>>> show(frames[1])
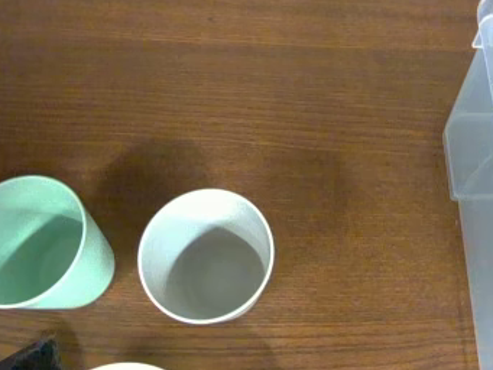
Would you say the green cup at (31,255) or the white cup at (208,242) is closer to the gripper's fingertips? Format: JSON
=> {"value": "white cup"}
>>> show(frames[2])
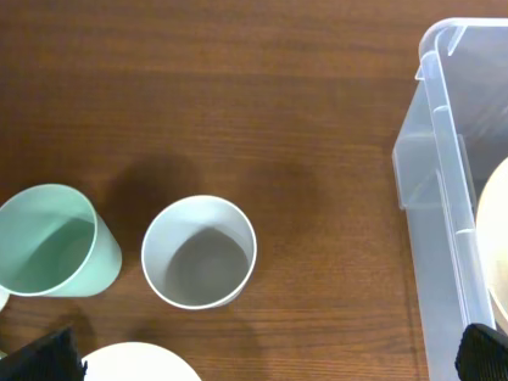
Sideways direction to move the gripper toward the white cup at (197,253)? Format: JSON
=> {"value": "left"}
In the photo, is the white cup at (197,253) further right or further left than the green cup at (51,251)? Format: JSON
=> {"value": "right"}
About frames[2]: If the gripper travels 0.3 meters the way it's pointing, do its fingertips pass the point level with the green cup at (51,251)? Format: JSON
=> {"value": true}
